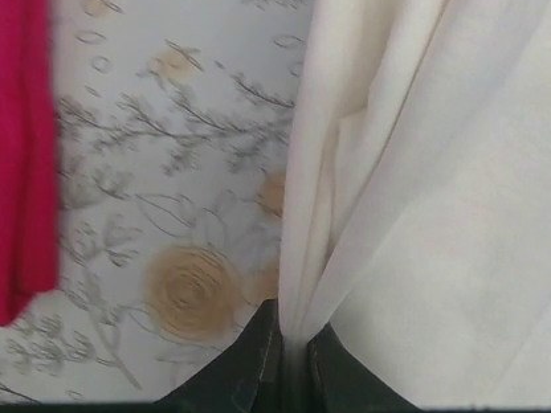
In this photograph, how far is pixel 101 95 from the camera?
0.705 feet

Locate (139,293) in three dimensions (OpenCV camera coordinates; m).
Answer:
(-0.056, 0.036, 0.214)

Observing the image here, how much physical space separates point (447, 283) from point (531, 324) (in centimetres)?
4.6

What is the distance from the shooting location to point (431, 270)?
0.519 ft

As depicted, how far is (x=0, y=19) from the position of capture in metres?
0.20

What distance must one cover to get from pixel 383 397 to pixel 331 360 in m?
0.02

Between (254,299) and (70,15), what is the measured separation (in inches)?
5.32

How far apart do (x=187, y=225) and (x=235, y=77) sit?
0.200 feet

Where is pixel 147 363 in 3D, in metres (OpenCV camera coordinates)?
(-0.053, 0.065, 0.214)

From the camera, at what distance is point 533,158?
0.555 feet

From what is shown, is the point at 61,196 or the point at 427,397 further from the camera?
the point at 61,196

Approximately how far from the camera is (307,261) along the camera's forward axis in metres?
0.11

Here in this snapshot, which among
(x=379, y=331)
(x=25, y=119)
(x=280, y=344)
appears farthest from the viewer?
(x=25, y=119)

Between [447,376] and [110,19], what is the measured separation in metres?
0.19

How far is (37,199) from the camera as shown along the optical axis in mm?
204

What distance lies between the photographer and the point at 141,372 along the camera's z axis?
0.703ft

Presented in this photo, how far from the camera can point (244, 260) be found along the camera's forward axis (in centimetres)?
20.8

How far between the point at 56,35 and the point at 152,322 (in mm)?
122

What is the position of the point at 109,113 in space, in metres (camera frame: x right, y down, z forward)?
(-0.066, -0.037, 0.215)

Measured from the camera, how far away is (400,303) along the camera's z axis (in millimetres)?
154

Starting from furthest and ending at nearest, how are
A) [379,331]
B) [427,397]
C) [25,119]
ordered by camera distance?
[25,119], [427,397], [379,331]

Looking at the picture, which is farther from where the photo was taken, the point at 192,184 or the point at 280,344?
the point at 192,184

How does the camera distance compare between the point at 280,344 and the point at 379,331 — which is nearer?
the point at 280,344
